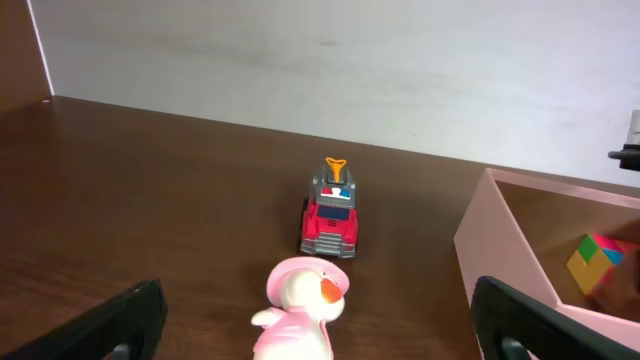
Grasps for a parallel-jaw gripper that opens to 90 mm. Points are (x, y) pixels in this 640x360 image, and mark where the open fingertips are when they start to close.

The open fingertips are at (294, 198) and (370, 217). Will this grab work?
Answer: Yes

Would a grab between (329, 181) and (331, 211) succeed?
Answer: No

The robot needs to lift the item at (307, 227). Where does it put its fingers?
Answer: [[298, 200], [360, 207]]

